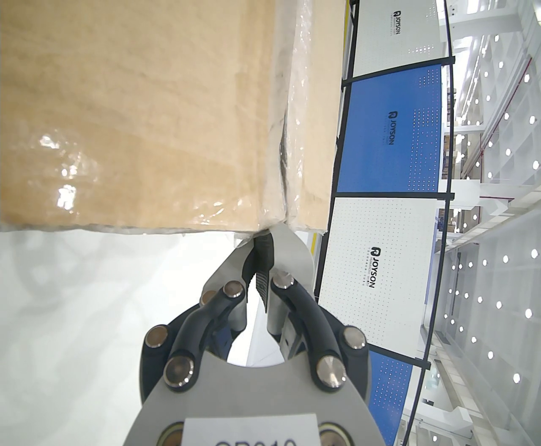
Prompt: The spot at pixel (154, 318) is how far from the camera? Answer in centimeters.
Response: ~24.0 cm

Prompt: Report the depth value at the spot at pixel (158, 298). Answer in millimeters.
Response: ~241 mm

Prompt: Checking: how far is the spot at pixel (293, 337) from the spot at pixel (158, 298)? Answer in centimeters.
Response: ~21.9 cm

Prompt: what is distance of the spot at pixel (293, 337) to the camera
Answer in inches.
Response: ~2.9 in

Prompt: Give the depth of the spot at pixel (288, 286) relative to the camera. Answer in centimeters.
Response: ~8.0 cm

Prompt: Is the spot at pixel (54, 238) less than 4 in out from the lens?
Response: no

